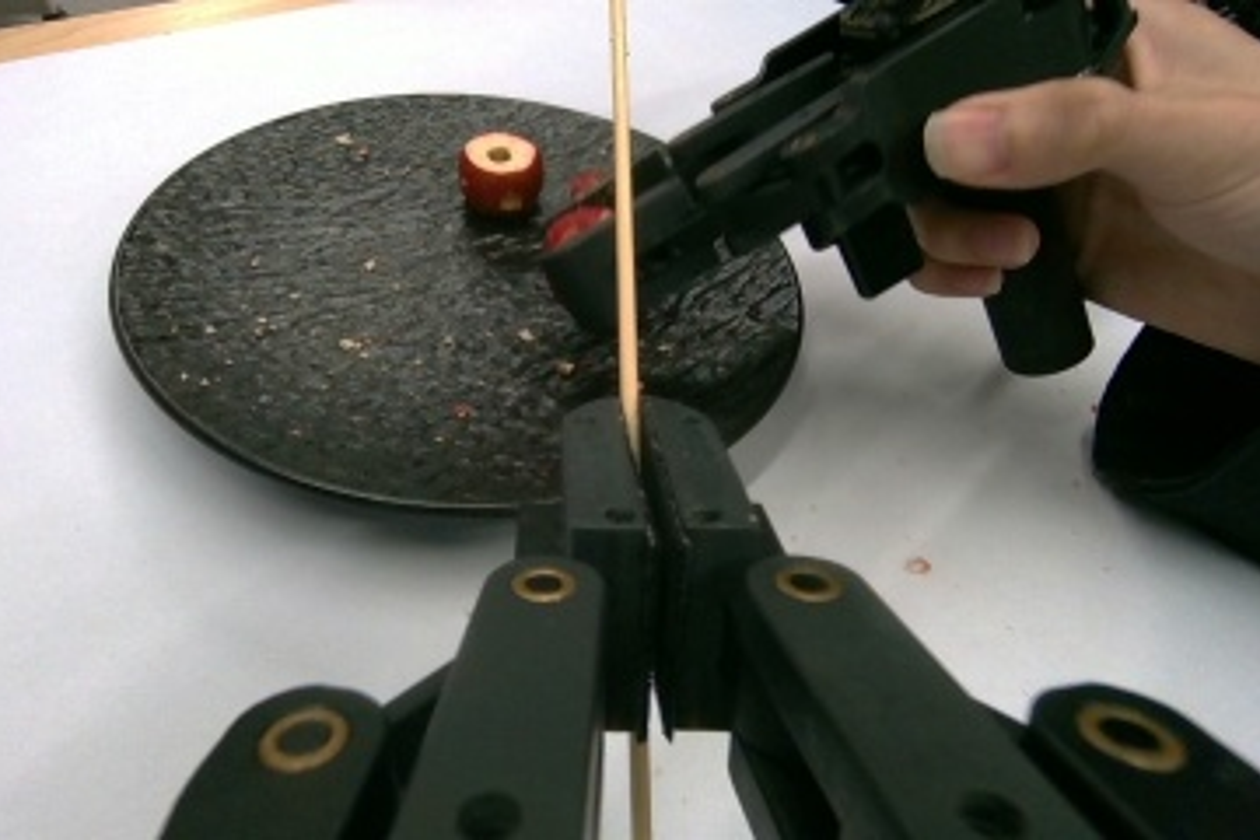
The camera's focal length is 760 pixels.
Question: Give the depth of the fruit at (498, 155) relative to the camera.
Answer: Roughly 271 millimeters.

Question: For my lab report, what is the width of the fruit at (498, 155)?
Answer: Roughly 28 millimeters.

